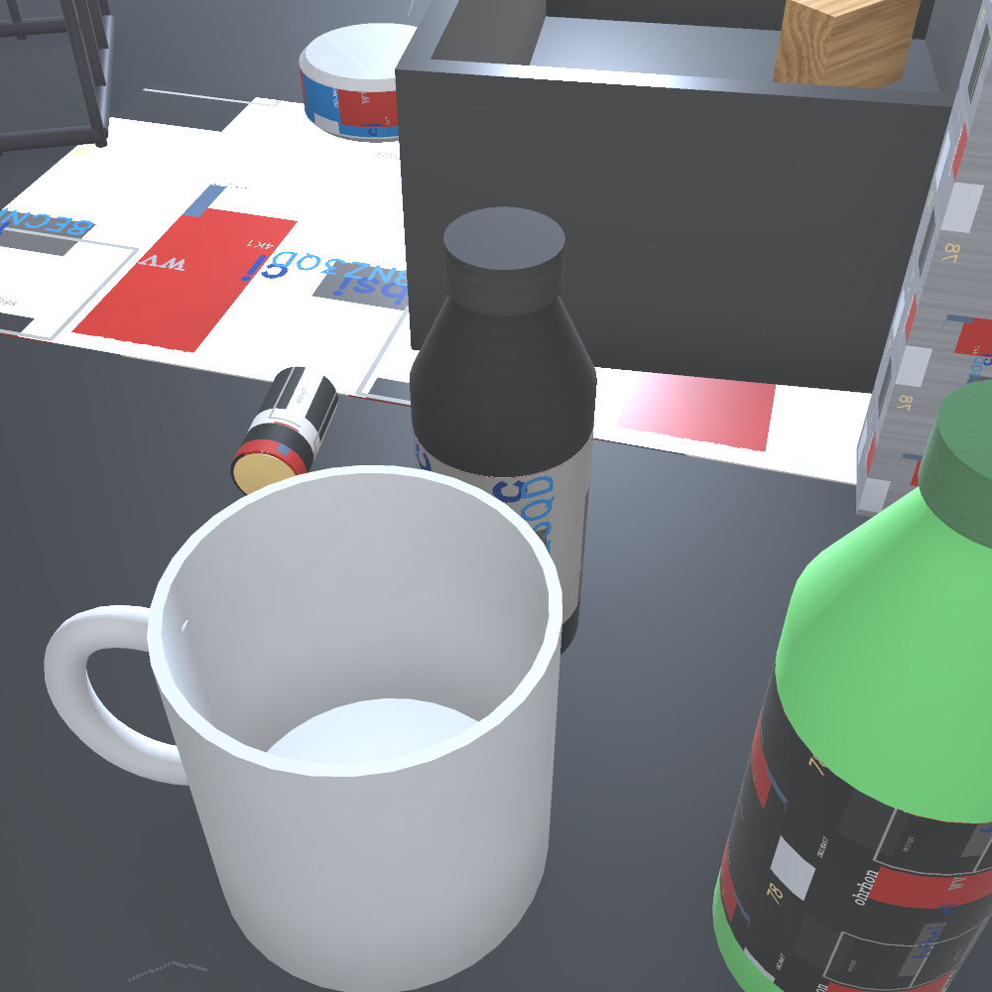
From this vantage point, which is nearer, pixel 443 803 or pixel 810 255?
pixel 443 803

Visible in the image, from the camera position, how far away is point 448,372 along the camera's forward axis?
29.5 cm

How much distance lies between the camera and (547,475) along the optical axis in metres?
0.308

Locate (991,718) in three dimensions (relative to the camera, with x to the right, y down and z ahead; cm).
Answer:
(8.5, 3.8, 19.8)

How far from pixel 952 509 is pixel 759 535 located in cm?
22.0

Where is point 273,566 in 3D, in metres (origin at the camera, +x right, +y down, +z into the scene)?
(-0.057, 0.018, 0.298)

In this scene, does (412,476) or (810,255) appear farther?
(810,255)

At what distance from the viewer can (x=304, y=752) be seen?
33.6 centimetres

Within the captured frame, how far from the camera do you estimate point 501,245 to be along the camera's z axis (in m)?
0.282

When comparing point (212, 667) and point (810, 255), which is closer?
point (212, 667)

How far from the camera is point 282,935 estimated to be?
0.912 feet

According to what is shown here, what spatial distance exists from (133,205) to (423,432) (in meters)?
0.336

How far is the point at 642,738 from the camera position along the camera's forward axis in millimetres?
345

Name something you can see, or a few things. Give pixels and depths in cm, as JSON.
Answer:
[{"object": "mug", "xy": [350, 674], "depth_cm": 34.0}, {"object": "bottle", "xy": [511, 384], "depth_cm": 29.1}]

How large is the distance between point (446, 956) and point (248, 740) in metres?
0.083

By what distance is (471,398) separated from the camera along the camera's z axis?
0.294 m

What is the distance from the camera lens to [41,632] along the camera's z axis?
0.374m

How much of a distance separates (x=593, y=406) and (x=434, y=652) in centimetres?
8.4
